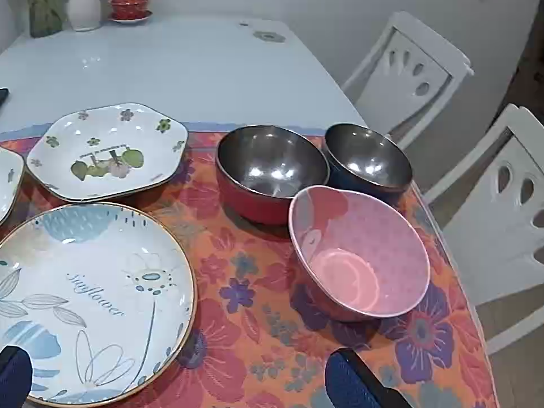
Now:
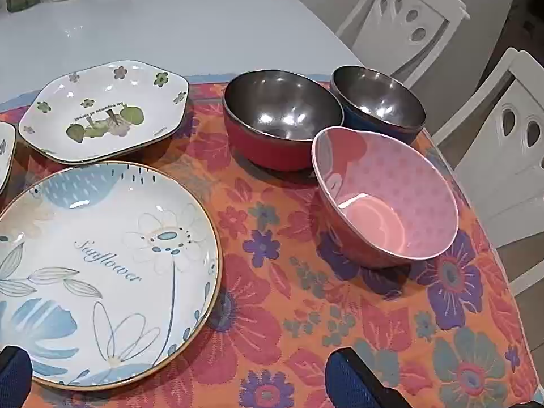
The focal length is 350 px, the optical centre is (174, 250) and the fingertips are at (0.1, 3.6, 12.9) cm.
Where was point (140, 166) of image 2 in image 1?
[133, 210]
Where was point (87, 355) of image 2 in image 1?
[67, 376]
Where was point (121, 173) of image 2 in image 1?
[115, 214]
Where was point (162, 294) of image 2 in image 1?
[140, 330]
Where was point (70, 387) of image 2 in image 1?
[48, 404]
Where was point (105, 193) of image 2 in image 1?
[99, 232]
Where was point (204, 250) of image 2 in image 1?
[181, 294]
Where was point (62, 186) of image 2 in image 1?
[60, 220]
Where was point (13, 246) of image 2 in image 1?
[11, 270]
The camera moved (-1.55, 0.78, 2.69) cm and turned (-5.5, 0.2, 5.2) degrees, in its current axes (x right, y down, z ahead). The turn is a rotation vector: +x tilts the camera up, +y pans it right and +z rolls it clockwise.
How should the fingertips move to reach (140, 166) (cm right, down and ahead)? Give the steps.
In image 1: (133, 210)
Lens distortion: small
Without the rotation = (133, 210) rotated by (5.5, -0.2, -5.2) degrees = (126, 180)
Disparity in x = 126 - 140 = -14 px
Pixels from centre = 126 - 174 = -48 px
Depth = (focal length * move right - pixels from centre * move ahead) / disparity = (350 * (-1.55) - (-48) * 2.69) / (-14) = (-542.5 - (-129.12)) / (-14) = -413.38 / (-14) = 29.5 cm
Right of the camera = (x - centre x) * depth / focal length = (140 - 174) * 29.5 / 350 = -2.9 cm
Down from the camera = (y - centre y) * depth / focal length = (166 - 250) * 29.5 / 350 = -7.1 cm
Offset = (right, down, depth) - fingertips = (-2.9, -7.1, 29.5) - (0.1, 3.6, 12.9) = (-3.0, -10.7, 16.6) cm
Between the fingers? no
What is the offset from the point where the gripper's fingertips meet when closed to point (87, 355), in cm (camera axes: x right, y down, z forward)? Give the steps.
In image 1: (67, 376)
Lens distortion: too large to triangulate
Depth: about 24.4 cm
Right of the camera: about -6.4 cm
Down from the camera: about 7.7 cm
Offset = (right, down, depth) - fingertips = (-6.4, 7.7, 24.4) - (0.1, 3.6, 12.9) = (-6.5, 4.1, 11.5) cm
Between the fingers? no
